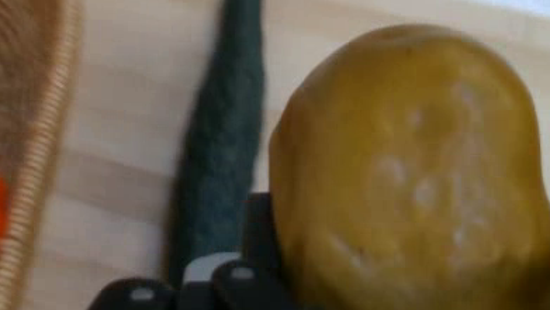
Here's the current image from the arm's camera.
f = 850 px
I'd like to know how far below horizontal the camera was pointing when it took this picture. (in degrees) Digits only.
62
